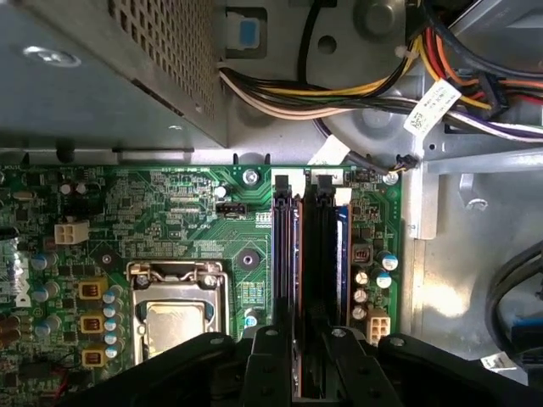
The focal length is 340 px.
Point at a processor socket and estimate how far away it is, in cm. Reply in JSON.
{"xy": [180, 297], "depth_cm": 17.4}
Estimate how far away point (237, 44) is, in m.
0.176
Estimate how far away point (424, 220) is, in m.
0.182
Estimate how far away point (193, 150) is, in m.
0.179
